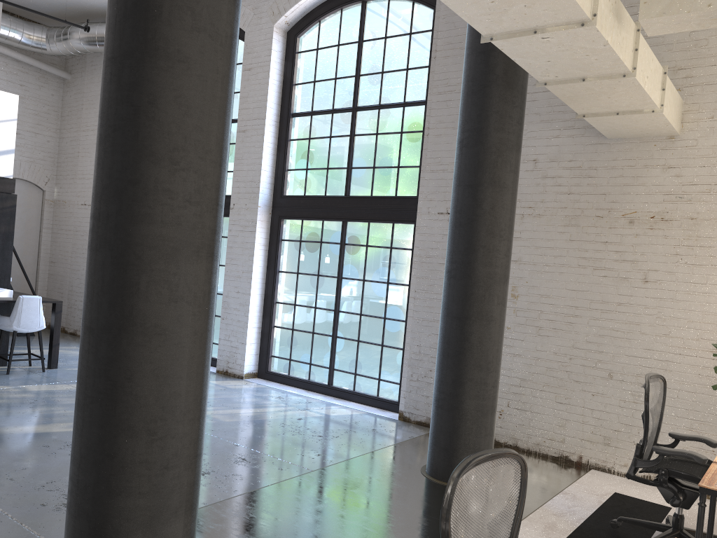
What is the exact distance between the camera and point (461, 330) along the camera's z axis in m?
4.88

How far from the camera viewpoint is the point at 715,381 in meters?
5.08

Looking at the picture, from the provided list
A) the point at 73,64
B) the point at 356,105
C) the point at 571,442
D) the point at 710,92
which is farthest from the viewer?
the point at 73,64

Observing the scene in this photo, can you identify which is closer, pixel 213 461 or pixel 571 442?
pixel 213 461

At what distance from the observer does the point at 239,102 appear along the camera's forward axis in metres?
8.58

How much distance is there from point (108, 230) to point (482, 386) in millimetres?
3327

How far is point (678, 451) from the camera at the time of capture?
3756 mm

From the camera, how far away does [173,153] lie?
237 centimetres

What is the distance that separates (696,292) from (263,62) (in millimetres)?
5973

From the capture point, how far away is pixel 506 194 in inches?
192

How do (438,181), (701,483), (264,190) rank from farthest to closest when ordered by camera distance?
(264,190) → (438,181) → (701,483)

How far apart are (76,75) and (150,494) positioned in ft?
35.1

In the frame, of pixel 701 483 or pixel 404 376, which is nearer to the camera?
pixel 701 483

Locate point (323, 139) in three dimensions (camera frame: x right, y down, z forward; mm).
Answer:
(-451, -1806, 8077)

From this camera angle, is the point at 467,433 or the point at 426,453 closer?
the point at 467,433

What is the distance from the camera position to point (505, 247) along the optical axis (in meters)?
4.91

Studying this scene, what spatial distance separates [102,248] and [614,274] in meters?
4.58

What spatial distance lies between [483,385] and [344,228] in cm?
346

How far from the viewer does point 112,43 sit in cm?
240

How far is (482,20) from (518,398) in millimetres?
3865

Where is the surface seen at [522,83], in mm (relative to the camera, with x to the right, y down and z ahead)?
(1294, -1535, 4893)

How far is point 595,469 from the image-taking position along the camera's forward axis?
5.62 m

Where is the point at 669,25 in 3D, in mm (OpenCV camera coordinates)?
(1691, -1374, 3373)
